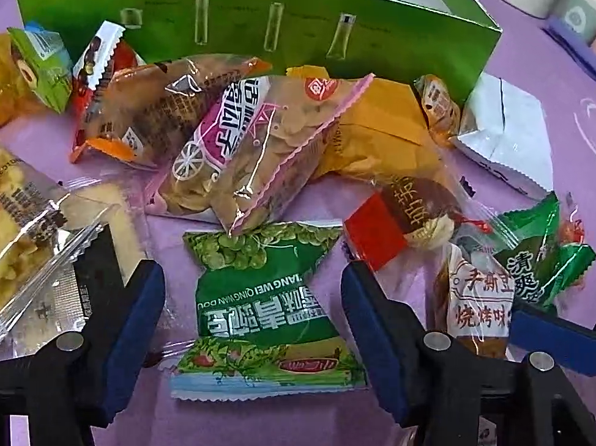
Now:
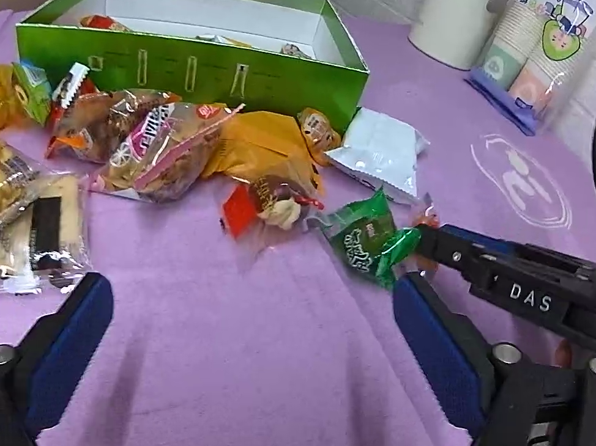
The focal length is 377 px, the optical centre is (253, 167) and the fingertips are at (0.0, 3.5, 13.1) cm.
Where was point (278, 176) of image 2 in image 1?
[425, 181]
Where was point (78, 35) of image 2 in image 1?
out of view
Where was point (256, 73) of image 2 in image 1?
[360, 26]
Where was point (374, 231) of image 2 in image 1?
[546, 253]
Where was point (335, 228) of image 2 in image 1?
[494, 250]
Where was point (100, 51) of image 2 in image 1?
[137, 0]
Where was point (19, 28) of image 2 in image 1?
out of view
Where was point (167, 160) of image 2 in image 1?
[270, 170]
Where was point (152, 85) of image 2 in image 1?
[217, 45]
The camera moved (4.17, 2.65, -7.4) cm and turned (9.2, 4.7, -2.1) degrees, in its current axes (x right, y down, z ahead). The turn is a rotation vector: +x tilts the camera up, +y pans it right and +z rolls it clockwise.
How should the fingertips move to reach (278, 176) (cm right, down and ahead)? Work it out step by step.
Match in image 1: (425, 181)
Lens distortion: noticeable, but triangulation still works here
Without the rotation = (425, 181) rotated by (-9.2, -4.7, 2.1) degrees = (390, 247)
Shift in x = 390 − 278 = 112 px
Pixels from centre = 390 − 253 = 137 px
Depth = (focal length × move right − pixels from centre × move ahead) ÷ shift = (377 × 4.17 − 137 × (-7.4)) ÷ 112 = (1572.09 − (-1013.8)) ÷ 112 = 2585.89 ÷ 112 = 23.1 cm
Right of the camera = (x − centre x) × depth ÷ focal length = (278 − 253) × 23.1 ÷ 377 = 1.5 cm
Down from the camera = (y − centre y) × depth ÷ focal length = (176 − 167) × 23.1 ÷ 377 = 0.6 cm
Offset = (right, down, depth) − fingertips = (1.5, 0.6, 23.1) − (0.0, 3.5, 13.1) = (1.5, -2.9, 10.0) cm
Would closing now pinch that exact spot? no
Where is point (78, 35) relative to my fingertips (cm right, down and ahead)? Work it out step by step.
Match in image 1: out of view, so can't triangulate
Estimated depth ≈ 23.6 cm
Right of the camera ≈ -12.5 cm
Down from the camera ≈ -9.4 cm
Offset = (right, down, depth) − fingertips = (-12.5, -9.4, 23.6) − (0.0, 3.5, 13.1) = (-12.5, -12.9, 10.5) cm
Would closing now pinch that exact spot? no
